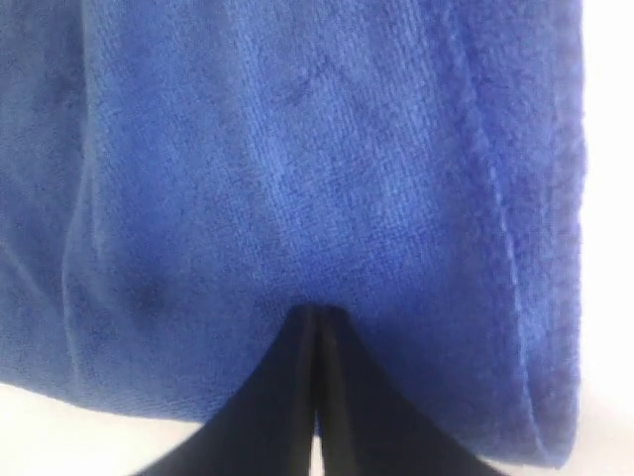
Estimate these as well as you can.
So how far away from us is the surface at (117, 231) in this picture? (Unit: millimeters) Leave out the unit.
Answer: 133
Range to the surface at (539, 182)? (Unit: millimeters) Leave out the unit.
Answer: 97
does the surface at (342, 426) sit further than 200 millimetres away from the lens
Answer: no
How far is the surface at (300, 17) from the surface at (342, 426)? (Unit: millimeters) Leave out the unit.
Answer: 78
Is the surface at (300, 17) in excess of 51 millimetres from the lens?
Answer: yes
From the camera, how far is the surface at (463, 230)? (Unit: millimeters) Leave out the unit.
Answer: 104
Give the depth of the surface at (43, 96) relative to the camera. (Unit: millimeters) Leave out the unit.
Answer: 143
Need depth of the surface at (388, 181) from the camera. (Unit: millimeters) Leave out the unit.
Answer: 106
